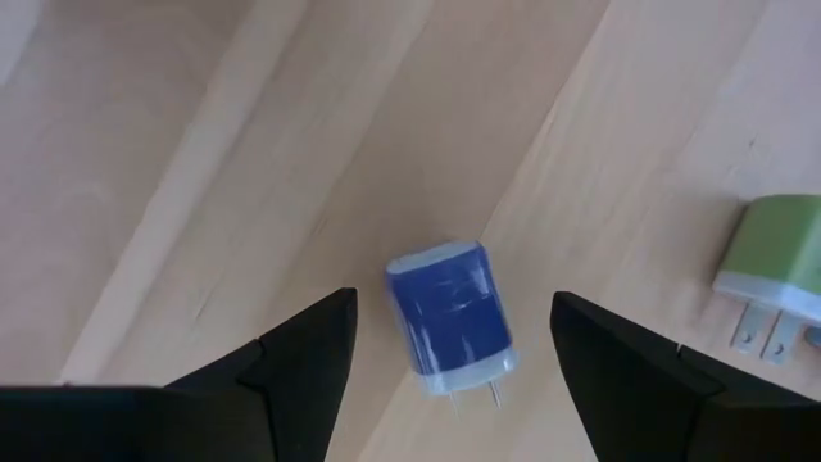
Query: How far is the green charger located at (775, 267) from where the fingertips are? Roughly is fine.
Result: The Euclidean distance from the gripper fingertips to the green charger located at (775, 267) is 10 centimeters.
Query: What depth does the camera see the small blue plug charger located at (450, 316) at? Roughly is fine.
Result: In this image, the depth of the small blue plug charger located at (450, 316) is roughly 11 centimeters.
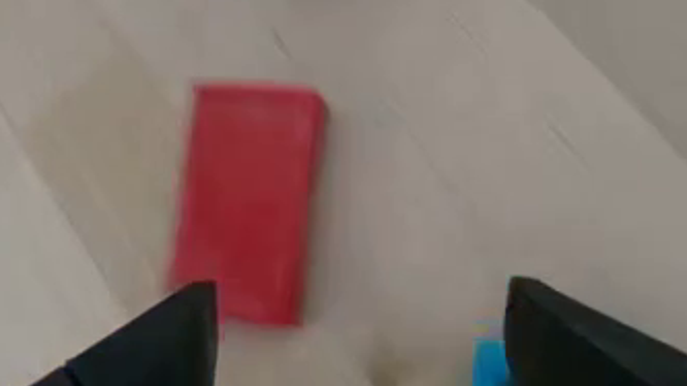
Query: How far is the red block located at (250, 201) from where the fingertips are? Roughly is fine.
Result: The Euclidean distance from the gripper fingertips to the red block located at (250, 201) is 7 centimeters.
